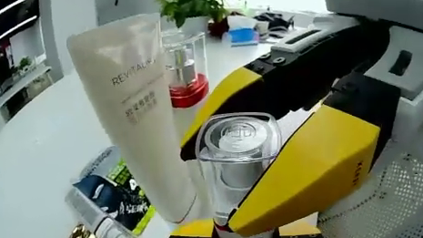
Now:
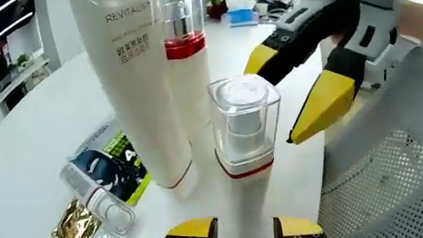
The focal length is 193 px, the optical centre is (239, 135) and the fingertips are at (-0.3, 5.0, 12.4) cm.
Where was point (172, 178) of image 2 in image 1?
[177, 215]
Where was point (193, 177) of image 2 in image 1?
[196, 209]
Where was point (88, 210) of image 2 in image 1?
[95, 236]
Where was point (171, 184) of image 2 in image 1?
[176, 220]
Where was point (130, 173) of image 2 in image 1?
[135, 202]
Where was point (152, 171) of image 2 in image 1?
[157, 207]
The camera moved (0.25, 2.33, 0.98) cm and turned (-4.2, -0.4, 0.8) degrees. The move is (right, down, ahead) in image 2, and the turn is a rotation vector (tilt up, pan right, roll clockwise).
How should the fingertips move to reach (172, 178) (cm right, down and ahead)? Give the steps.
Same point in image 1: (177, 215)
Lens distortion: too large to triangulate
Estimated depth ~ 13.9 cm
Right of the camera ~ -5.1 cm
Down from the camera ~ 3.2 cm
From the fingertips = (right, down, depth) - fingertips = (-5.1, 3.2, 13.9) - (-0.3, 5.0, 12.4) = (-4.8, -1.8, 1.5) cm
Between the fingers? no
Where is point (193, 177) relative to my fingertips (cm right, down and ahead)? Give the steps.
Same point in image 1: (196, 209)
Lens distortion: too large to triangulate
Estimated depth ~ 19.0 cm
Right of the camera ~ -4.7 cm
Down from the camera ~ 4.2 cm
From the fingertips = (right, down, depth) - fingertips = (-4.7, 4.2, 19.0) - (-0.3, 5.0, 12.4) = (-4.4, -0.8, 6.6) cm
Between the fingers? no
